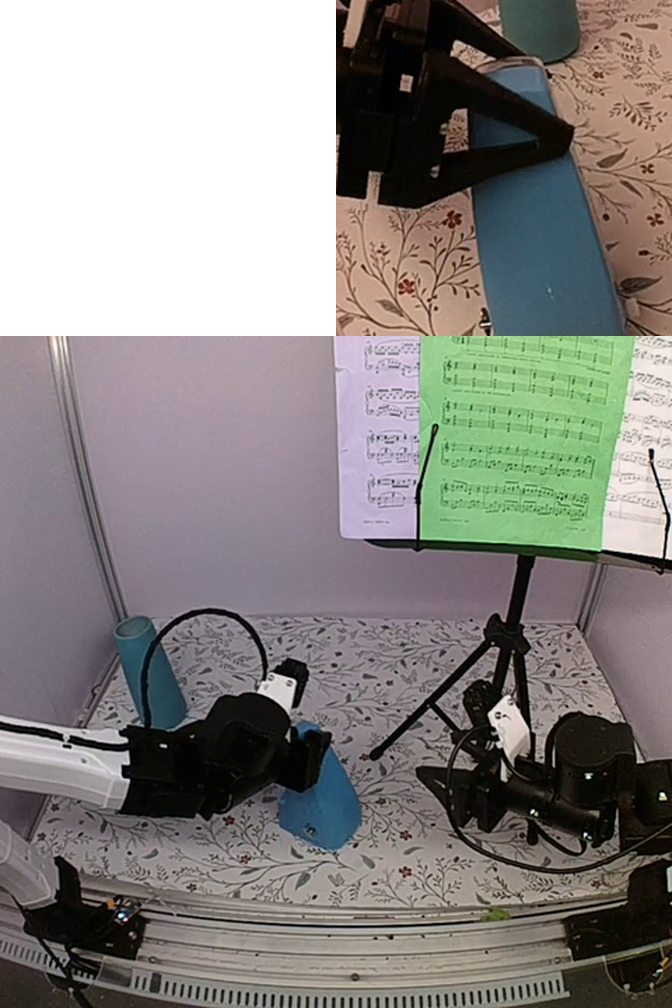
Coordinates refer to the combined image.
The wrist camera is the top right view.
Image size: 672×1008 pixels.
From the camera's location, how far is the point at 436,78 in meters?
0.19

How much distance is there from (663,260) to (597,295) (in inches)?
6.25

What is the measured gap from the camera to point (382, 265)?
1.431ft

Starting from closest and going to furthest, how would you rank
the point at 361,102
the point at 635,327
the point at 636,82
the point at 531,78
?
the point at 361,102 < the point at 531,78 < the point at 635,327 < the point at 636,82

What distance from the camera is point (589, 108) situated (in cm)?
54.1

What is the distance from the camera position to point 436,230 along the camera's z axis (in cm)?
45.4

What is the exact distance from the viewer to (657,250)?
0.39 meters

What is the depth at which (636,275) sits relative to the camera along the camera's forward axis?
0.38 metres

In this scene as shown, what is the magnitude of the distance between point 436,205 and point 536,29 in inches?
9.69

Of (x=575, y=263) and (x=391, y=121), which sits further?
(x=575, y=263)

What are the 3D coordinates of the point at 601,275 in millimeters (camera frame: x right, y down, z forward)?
(46, 53, 242)

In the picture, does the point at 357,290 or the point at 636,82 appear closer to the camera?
the point at 357,290

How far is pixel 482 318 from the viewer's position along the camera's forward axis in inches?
14.85

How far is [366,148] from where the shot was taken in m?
0.21

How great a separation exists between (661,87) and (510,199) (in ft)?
1.17

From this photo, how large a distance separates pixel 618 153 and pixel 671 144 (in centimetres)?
5.2

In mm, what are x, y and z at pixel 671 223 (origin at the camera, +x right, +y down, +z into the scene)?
(138, 47, 406)
